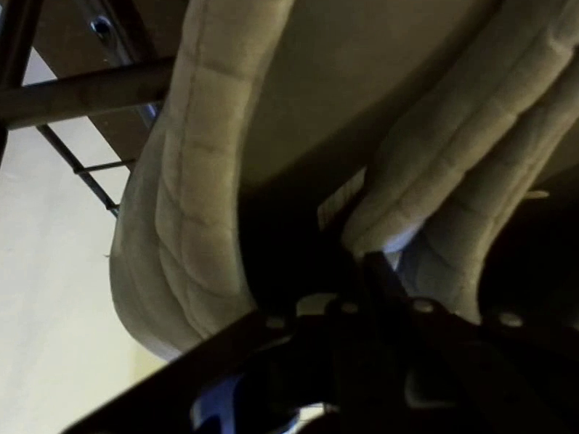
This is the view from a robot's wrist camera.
Question: Say how far pixel (x=397, y=150) is from pixel (x=391, y=238). I need it in centimeters. Answer in JSON.
Answer: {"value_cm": 2.6}

Question: What's the depth of pixel (x=222, y=419) in this frame, in centimeters? Answer in JSON.
Answer: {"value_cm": 10.4}

Question: What's the distance from my viewpoint to pixel (x=9, y=400), in centimeters? Answer in JSON.
Answer: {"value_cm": 63.4}

Question: Work out how far pixel (x=222, y=419) is from pixel (x=182, y=246). I need it in centimeters. Answer in JSON.
Answer: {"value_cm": 4.8}

